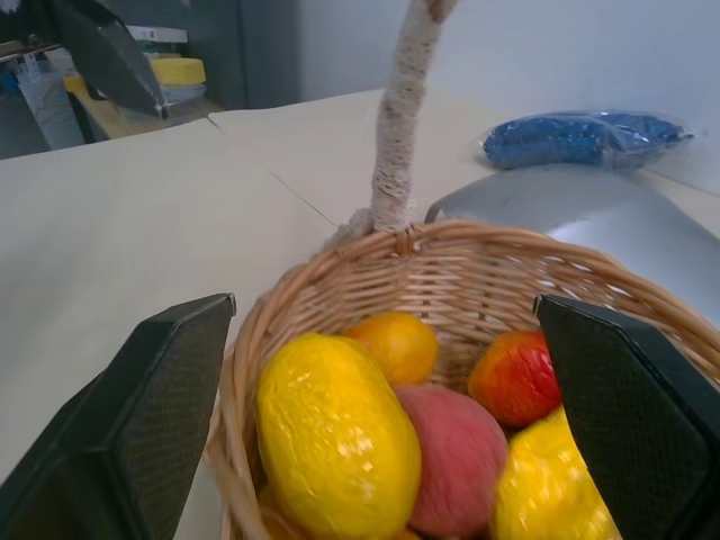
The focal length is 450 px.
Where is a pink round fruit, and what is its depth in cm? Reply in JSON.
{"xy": [464, 444], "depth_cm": 16.9}
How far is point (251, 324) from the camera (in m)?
0.171
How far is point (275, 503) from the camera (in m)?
0.145
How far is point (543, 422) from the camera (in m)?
0.198
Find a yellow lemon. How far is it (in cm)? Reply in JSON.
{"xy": [339, 438], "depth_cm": 14.3}
